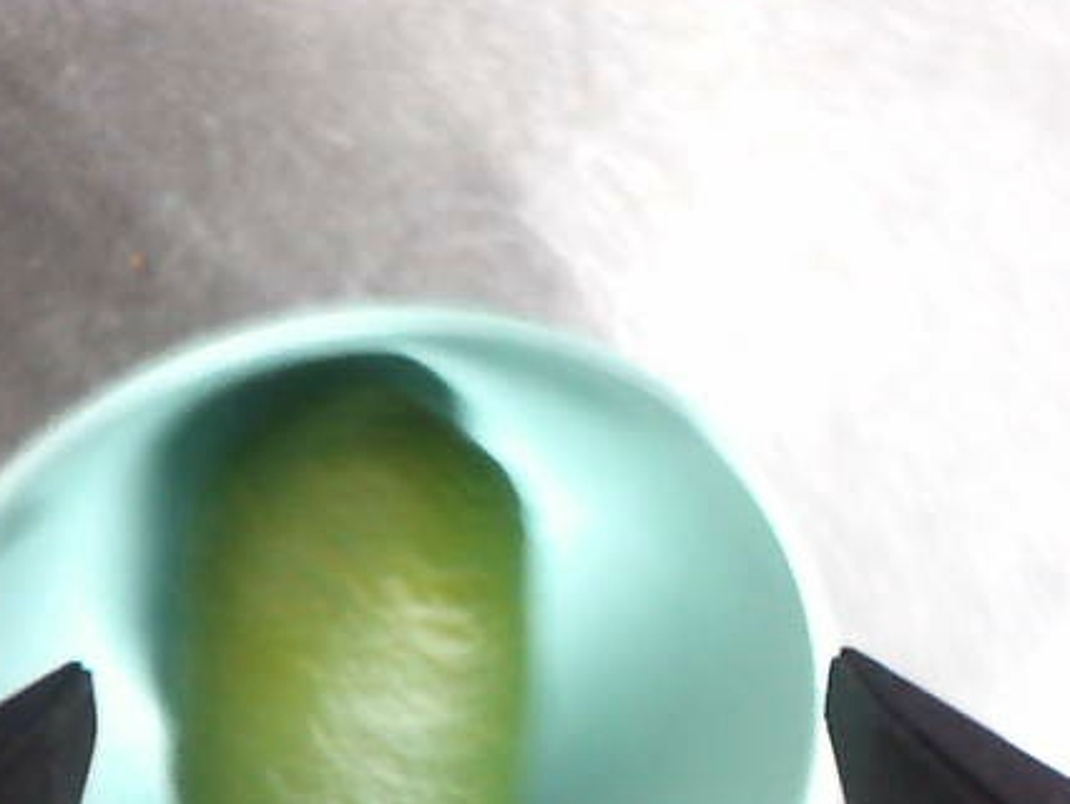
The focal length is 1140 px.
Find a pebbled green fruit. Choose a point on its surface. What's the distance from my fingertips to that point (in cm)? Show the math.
Where the fingertips would meet: at (475, 687), depth ≈ 12.3 cm
Pebbled green fruit: at (350, 677), depth ≈ 14.3 cm
Ahead = object depth − fingertip depth = 14.3 − 12.3 = 2.0 cm
Right of the fingertips ≈ -1.6 cm
Down from the fingertips ≈ 0.4 cm
Total distance = √(ahead² + right² + down²) = √(2.0² + (-1.6)² + 0.4²) = 2.6 cm
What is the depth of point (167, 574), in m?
0.170
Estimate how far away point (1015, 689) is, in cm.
23.0
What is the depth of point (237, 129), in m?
0.173
